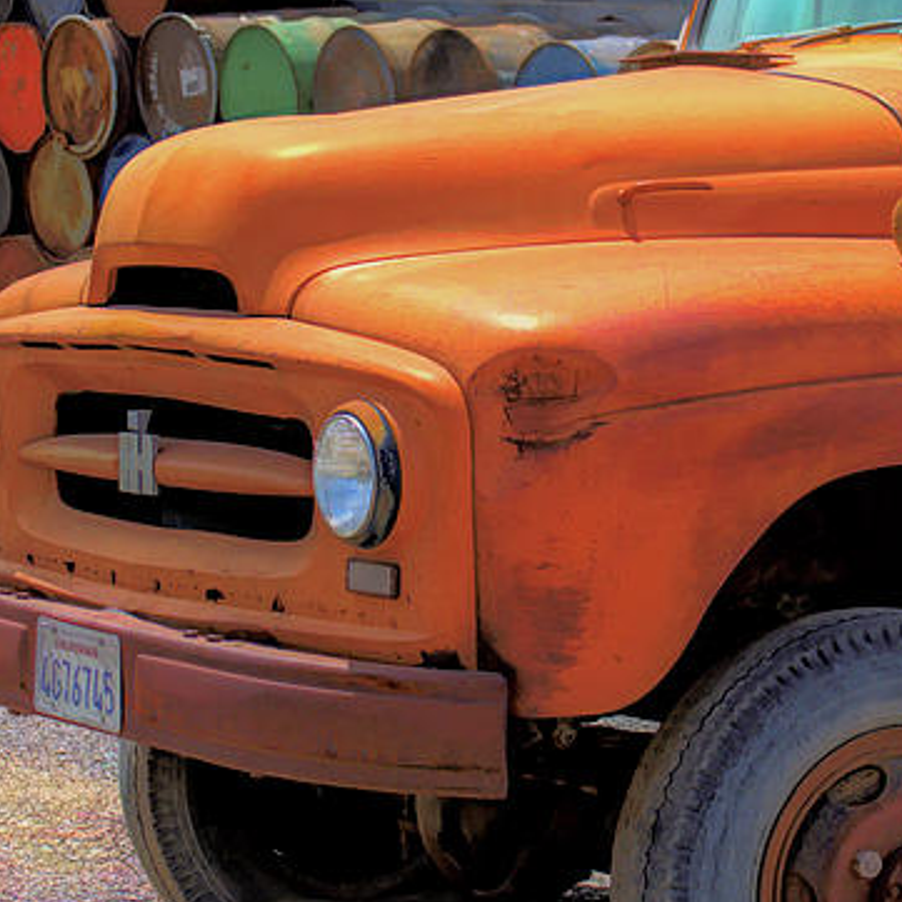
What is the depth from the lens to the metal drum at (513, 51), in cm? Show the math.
Edges: (465, 35), (552, 35)
Actual size across the view ≈ 35.6 cm
Size in pixels = 552 - 465 = 87 px
Focal length ≈ 2800 px
Depth = focal length × actual size / size in pixels = 2800 × 35.6 / 87 = 1145.7 cm
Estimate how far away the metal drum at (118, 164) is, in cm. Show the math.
Edges: (153, 139), (96, 206)
Actual size across the view ≈ 39.9 cm
Size in pixels = √((153 - 96)² + (206 - 139)²) = 88 px
Depth = focal length × actual size / size in pixels = 2800 × 39.9 / 88 = 1269.5 cm
